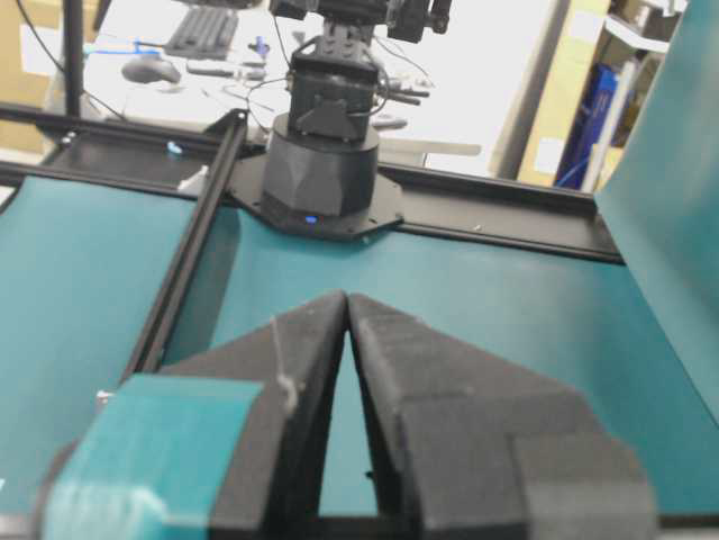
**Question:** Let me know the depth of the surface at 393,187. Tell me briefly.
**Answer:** Somewhere near 0.888 m.

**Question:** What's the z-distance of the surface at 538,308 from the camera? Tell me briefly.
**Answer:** Somewhere near 0.735 m.

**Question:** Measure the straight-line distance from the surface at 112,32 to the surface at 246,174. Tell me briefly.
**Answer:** Roughly 0.800 m in a straight line.

